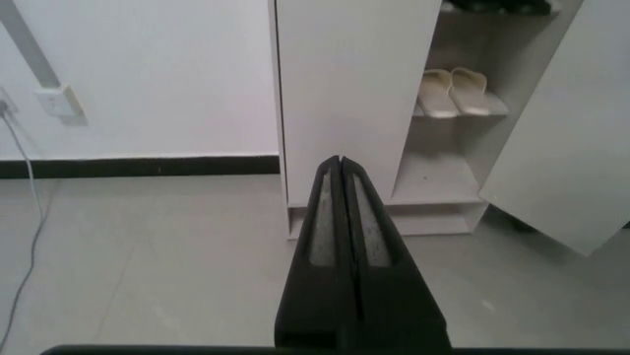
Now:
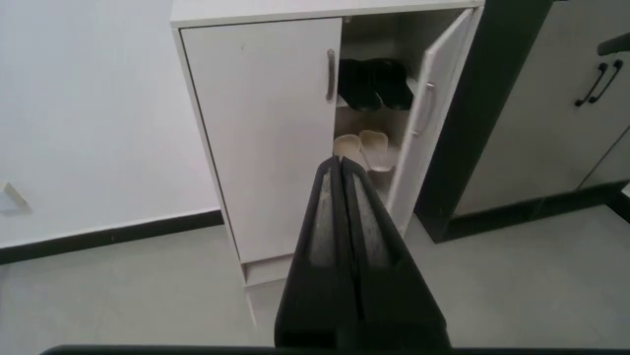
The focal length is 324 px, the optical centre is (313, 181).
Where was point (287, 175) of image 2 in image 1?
[365, 85]
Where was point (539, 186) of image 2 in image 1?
out of view
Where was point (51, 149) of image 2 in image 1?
[112, 51]
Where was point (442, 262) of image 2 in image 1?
[530, 253]
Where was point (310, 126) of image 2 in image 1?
[406, 12]
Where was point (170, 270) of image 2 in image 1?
[212, 211]
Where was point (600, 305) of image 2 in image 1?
out of view
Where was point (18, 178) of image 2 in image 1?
[77, 83]
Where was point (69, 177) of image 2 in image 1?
[125, 89]
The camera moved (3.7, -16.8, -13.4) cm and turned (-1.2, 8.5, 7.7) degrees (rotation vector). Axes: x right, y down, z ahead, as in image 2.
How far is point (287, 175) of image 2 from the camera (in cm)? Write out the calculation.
Match in image 1: (365, 85)
Lens distortion: small
Without the rotation = (365, 85) rotated by (1.2, -8.5, -7.7) degrees = (303, 76)
Shift in y = 76 - 175 = -99 px
Pixels from centre = 76 - 181 = -105 px
Depth = (focal length * move down - pixels from centre * move ahead) / shift = (324 * (-16.8) - (-105) * (-13.4)) / (-99) = (-5443.2 - 1407) / (-99) = -6850.2 / (-99) = 69.2 cm
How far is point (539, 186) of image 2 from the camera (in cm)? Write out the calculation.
Match in image 1: out of view, so can't triangulate
Depth by eye ≈ 104.9 cm
